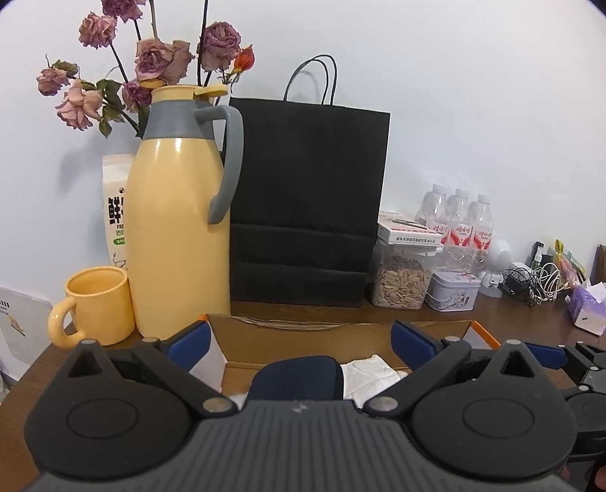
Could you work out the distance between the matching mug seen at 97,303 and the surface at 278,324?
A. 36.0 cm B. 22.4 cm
B
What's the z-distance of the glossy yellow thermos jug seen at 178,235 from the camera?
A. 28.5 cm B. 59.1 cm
A
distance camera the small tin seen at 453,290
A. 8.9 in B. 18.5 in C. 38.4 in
B
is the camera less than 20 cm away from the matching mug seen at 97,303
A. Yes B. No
B
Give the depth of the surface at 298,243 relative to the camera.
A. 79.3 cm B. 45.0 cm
B
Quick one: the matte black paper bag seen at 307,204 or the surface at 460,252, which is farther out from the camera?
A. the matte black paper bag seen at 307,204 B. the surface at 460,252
B
